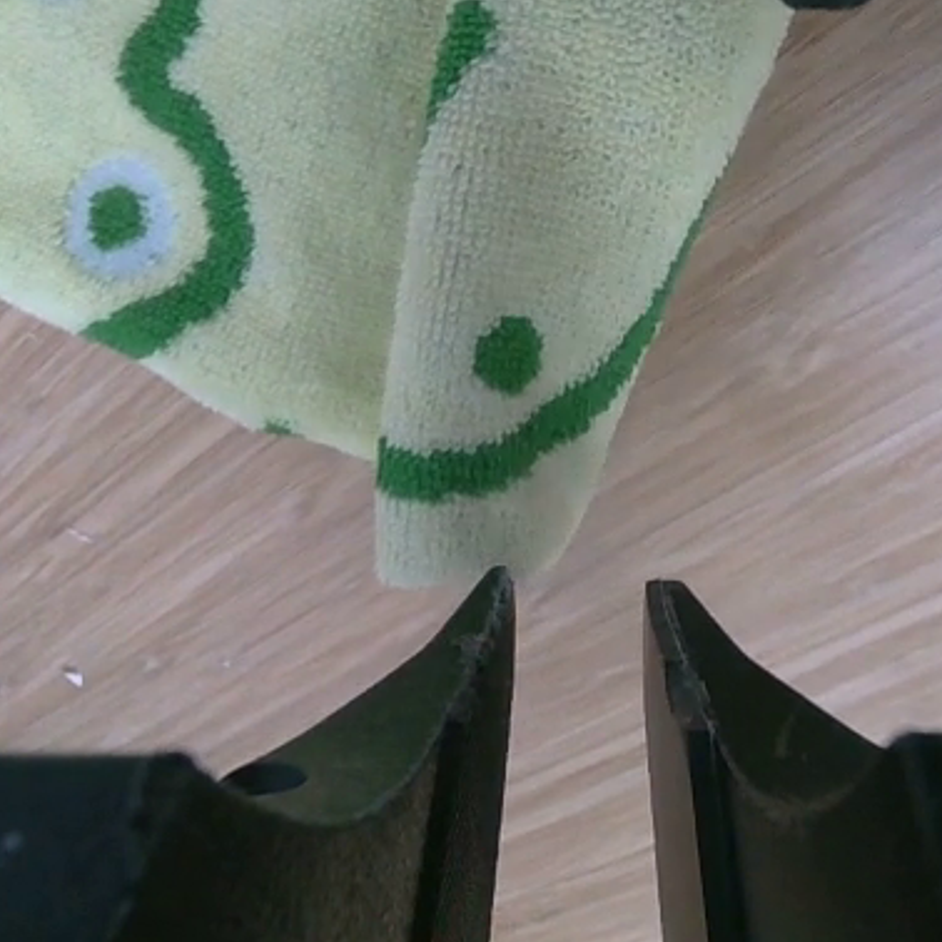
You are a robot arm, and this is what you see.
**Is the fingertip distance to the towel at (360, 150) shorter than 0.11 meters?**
Yes.

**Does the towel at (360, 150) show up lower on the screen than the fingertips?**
No.

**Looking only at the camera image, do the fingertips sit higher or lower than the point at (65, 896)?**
Higher.

